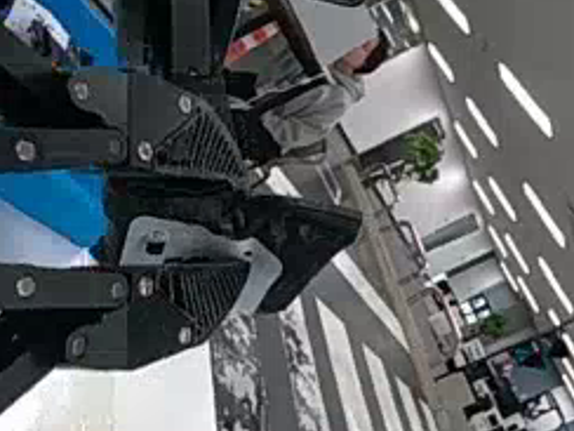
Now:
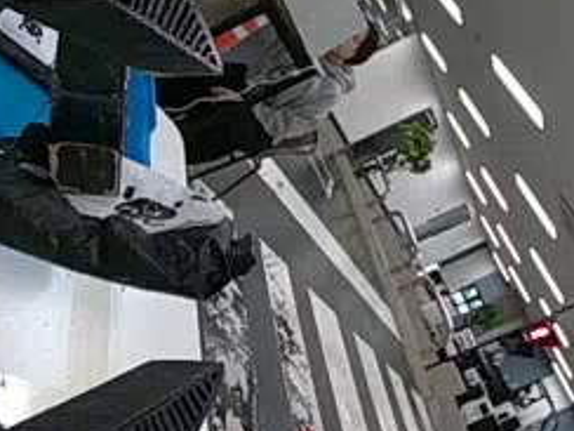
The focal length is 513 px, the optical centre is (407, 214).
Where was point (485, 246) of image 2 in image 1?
[493, 255]
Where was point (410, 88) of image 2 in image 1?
[417, 97]
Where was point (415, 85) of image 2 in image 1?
[422, 95]
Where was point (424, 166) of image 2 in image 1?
[432, 175]
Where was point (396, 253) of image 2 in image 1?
[403, 263]
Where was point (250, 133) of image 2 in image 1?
[259, 142]
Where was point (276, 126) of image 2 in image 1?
[284, 135]
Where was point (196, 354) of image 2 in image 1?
[205, 364]
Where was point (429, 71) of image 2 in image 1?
[436, 81]
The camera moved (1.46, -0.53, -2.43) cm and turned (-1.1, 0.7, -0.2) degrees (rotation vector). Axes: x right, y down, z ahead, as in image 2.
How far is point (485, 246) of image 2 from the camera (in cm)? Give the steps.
Same point in image 1: (493, 255)
Lens distortion: small
With the camera's turn undone = (493, 255) rotated by (1.1, -0.7, 0.2) degrees = (486, 245)
Parallax in x = 486 − 485 = 1 px, too small to triangulate
Depth by eye ≈ 850.9 cm
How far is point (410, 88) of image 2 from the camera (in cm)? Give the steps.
Same point in image 1: (417, 97)
Lens distortion: small
With the camera's turn undone = (417, 97) rotated by (1.1, -0.7, 0.2) degrees = (411, 87)
Parallax in x = 411 − 410 = 1 px, too small to triangulate
Depth by eye ≈ 811.1 cm
